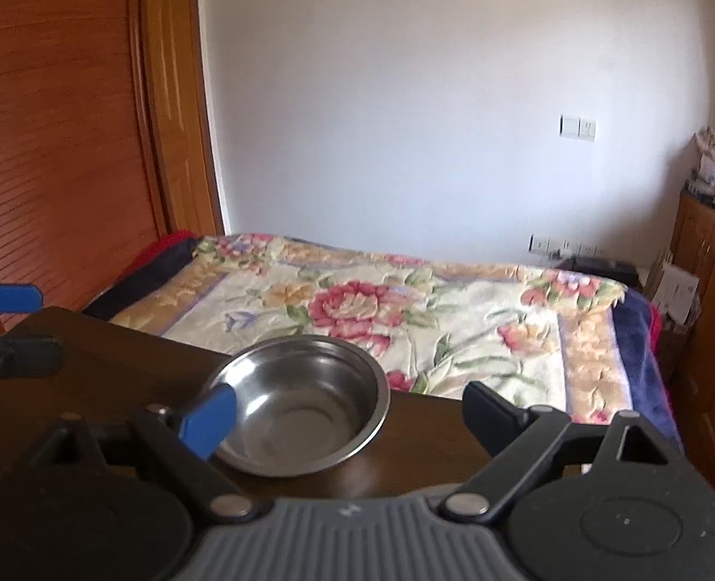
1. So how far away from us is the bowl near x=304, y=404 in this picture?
The depth is 28.5 centimeters.
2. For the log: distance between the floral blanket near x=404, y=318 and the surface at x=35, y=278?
They're about 101.4 centimeters apart.
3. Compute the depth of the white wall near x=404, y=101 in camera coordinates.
175.7 centimeters from the camera.
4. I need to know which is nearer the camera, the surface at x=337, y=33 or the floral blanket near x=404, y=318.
Pretty sure it's the floral blanket near x=404, y=318.
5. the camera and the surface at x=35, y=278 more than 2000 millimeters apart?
no
